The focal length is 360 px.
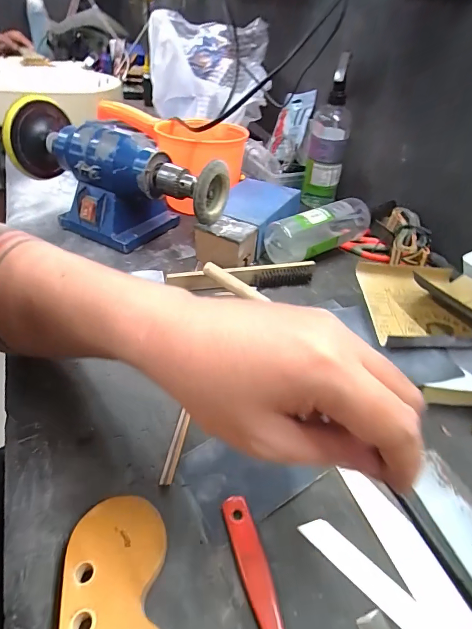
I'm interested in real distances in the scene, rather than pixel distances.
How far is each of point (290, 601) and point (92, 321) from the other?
213 millimetres

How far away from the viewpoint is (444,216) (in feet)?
1.717

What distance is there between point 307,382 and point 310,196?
2.018 ft

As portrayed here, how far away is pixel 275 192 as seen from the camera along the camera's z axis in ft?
1.915

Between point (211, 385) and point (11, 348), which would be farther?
point (11, 348)

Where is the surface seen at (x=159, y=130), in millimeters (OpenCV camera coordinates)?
(-124, -298, 586)

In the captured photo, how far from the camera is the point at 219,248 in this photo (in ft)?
1.653

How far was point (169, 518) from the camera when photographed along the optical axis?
10.11 inches

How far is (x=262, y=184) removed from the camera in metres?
0.619

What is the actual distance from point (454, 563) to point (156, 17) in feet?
3.058

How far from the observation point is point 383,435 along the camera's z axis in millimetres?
162

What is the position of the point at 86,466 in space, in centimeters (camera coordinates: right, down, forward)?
(-11.6, 11.8, 28.1)

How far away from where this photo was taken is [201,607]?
21.8cm

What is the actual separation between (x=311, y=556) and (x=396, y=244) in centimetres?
40.6

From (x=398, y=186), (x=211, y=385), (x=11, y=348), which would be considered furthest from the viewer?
(x=398, y=186)

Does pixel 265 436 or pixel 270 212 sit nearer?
pixel 265 436

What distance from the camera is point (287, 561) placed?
240 millimetres

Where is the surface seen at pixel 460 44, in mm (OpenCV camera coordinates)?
(282, -338, 455)

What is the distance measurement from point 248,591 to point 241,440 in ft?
0.393

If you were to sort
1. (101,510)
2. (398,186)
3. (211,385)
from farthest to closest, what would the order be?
1. (398,186)
2. (101,510)
3. (211,385)

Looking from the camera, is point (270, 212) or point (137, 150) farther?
point (270, 212)

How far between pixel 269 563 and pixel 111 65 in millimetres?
2065

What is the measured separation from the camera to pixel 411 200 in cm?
56.2
